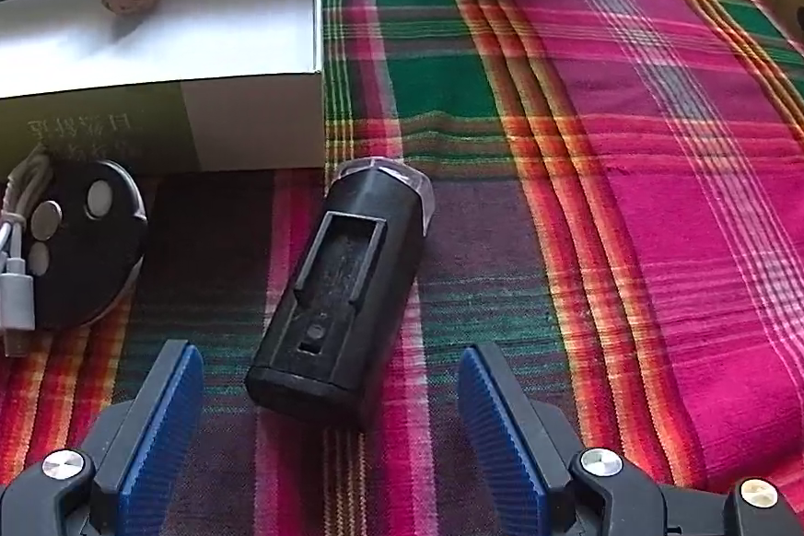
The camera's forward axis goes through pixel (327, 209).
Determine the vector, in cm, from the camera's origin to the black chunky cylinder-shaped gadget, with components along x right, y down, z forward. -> (0.3, 1.8, 12.4)
